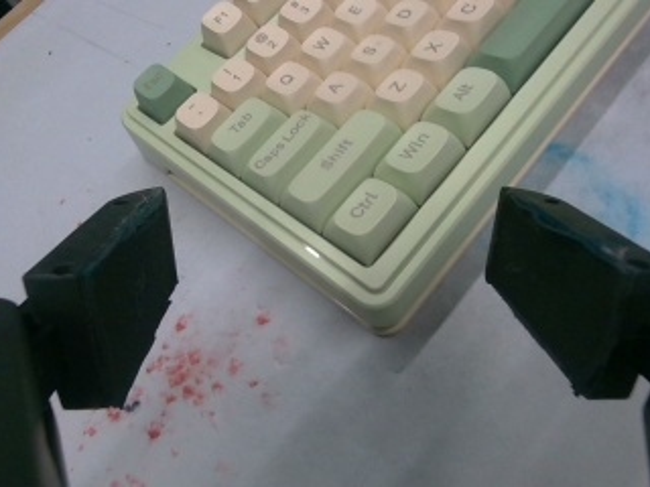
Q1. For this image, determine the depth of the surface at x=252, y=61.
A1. 0.164 metres

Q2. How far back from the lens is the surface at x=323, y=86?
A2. 0.148 metres

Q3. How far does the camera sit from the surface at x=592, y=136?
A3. 0.145 metres

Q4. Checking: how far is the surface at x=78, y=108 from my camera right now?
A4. 0.246 metres

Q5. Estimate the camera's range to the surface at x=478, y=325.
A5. 0.128 metres

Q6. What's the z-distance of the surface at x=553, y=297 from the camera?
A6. 0.085 metres

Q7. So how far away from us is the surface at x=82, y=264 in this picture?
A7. 0.070 metres

